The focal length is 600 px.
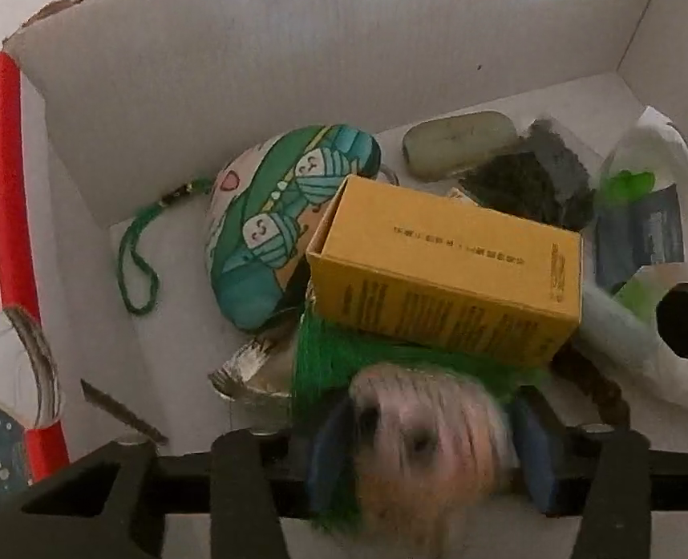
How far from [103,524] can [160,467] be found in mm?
26

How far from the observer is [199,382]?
0.217 m

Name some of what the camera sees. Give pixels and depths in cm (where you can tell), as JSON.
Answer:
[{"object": "dark packet", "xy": [531, 180], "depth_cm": 21.9}, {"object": "little cartoon-face plush", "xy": [418, 445], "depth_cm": 13.6}, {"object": "grey-green soap-like bar", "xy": [457, 132], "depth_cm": 24.5}, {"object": "green patterned pouch", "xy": [277, 212], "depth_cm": 19.3}, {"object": "yellow carton", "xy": [446, 280], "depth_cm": 14.8}, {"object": "green mesh bag", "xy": [341, 356]}]

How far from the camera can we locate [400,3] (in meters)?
0.203

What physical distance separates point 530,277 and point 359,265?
0.044 metres

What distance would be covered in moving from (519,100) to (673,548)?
0.697 ft

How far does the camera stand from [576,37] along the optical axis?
25.0cm

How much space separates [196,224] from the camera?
245 millimetres

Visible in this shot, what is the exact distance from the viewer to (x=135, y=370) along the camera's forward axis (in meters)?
0.196

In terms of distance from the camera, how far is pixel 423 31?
0.219 m

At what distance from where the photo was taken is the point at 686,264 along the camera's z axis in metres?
0.175

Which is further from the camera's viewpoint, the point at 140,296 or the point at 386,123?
the point at 386,123

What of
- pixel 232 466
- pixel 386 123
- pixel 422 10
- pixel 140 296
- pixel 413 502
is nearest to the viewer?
pixel 232 466

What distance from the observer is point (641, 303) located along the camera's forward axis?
18.4cm

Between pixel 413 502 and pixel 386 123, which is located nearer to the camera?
pixel 413 502

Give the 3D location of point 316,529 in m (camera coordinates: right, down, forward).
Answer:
(-0.011, 0.083, 0.189)

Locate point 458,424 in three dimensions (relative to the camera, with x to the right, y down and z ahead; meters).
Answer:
(0.026, 0.034, 0.135)

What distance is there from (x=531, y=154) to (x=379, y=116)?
68 mm
